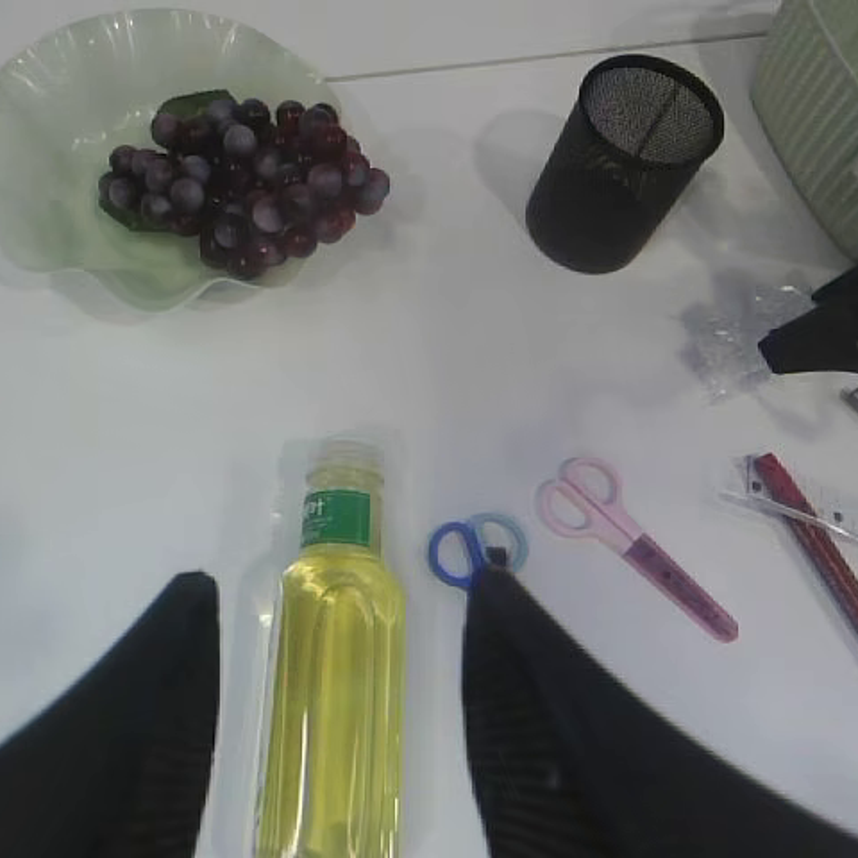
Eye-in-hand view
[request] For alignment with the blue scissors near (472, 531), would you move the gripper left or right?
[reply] right
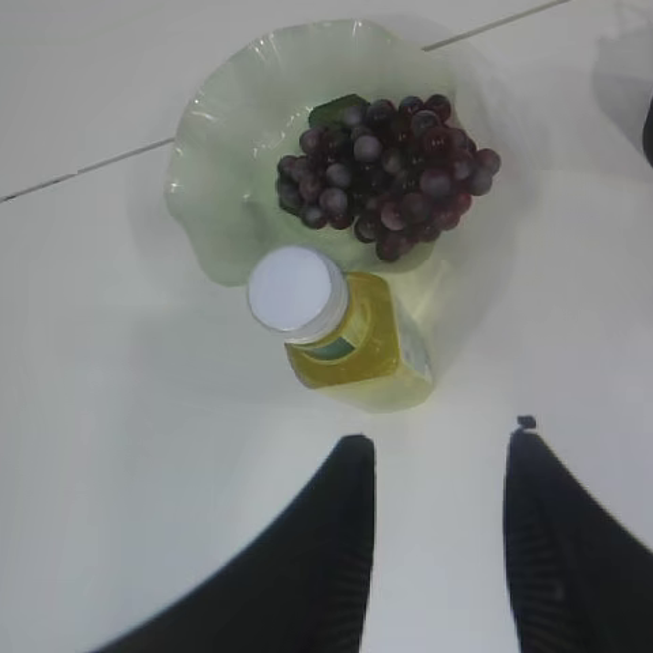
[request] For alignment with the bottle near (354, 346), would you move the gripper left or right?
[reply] left
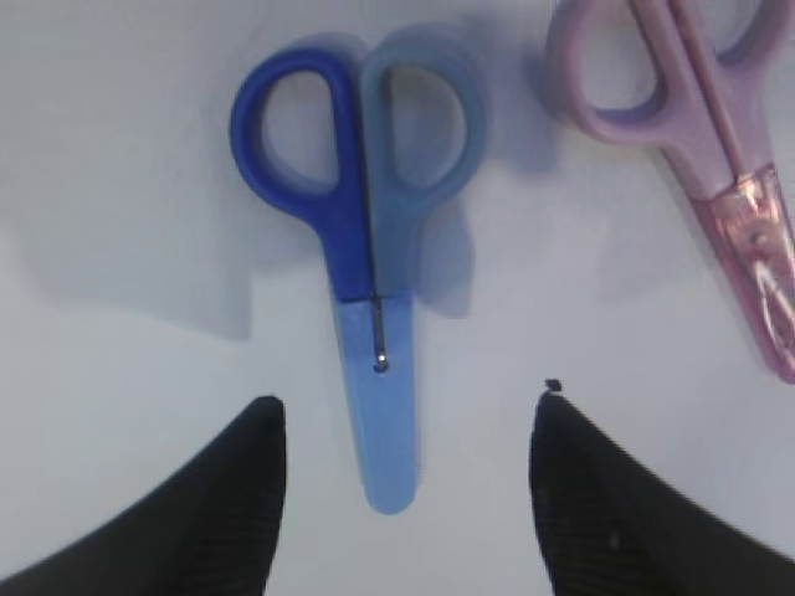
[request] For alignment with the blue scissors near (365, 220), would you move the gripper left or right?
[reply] left
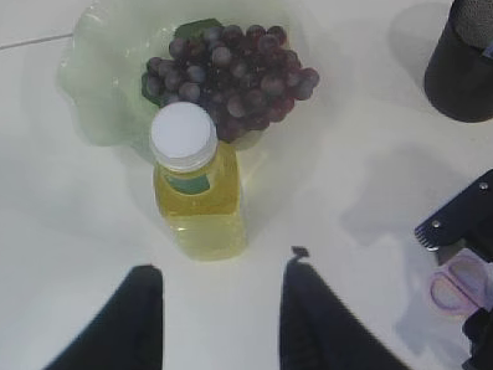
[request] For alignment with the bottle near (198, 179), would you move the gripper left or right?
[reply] left
